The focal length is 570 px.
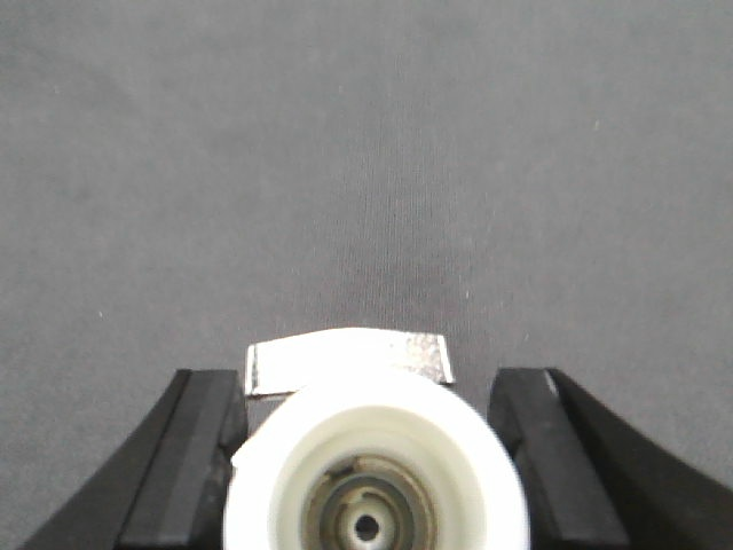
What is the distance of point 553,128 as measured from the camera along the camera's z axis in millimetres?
491

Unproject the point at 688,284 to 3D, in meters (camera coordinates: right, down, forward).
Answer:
(0.227, 0.020, 0.401)

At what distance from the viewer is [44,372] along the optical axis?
1.215 feet

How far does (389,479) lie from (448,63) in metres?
0.503

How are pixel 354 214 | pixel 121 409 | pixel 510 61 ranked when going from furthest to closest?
pixel 510 61 → pixel 354 214 → pixel 121 409

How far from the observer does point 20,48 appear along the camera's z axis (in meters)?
0.582

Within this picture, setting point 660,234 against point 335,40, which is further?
point 335,40

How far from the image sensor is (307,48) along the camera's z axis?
1.856ft

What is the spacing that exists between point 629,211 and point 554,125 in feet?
0.341

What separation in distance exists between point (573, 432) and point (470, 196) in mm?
369

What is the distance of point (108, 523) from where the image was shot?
7.1 cm

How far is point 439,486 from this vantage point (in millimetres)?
95

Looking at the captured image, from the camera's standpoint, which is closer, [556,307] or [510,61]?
[556,307]

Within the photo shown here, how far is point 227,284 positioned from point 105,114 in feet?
0.767

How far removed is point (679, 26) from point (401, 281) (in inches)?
15.83

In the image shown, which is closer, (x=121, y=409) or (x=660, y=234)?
(x=121, y=409)

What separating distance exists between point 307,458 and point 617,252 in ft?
1.239

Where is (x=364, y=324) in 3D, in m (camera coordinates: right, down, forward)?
(-0.001, 0.047, 0.385)

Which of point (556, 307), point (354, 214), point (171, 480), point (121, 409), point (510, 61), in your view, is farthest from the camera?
point (510, 61)

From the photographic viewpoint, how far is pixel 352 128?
1.634 ft

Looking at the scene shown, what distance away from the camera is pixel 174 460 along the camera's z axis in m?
0.083

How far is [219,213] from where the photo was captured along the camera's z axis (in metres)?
0.445

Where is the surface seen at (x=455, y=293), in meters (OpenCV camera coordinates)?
(0.063, 0.026, 0.397)
